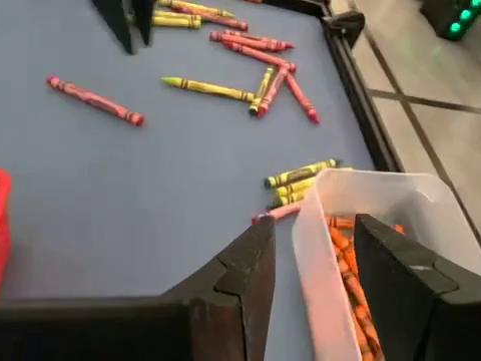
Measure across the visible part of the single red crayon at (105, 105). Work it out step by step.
Physical size ≈ 8.6 cm
Endpoints: (47, 79), (143, 122)
Size in pixels = √((143 - 47)² + (122 - 79)²) = 105 px
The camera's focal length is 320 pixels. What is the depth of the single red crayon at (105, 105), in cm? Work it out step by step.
Depth = focal length × physical size / size in pixels = 320 × 8.6 / 105 = 26.2 cm
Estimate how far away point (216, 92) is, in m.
0.33
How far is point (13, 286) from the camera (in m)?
0.19
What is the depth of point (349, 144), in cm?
35.7
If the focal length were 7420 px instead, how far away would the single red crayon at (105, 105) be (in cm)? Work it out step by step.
Depth = focal length × physical size / size in pixels = 7420 × 8.6 / 105 = 607.7 cm
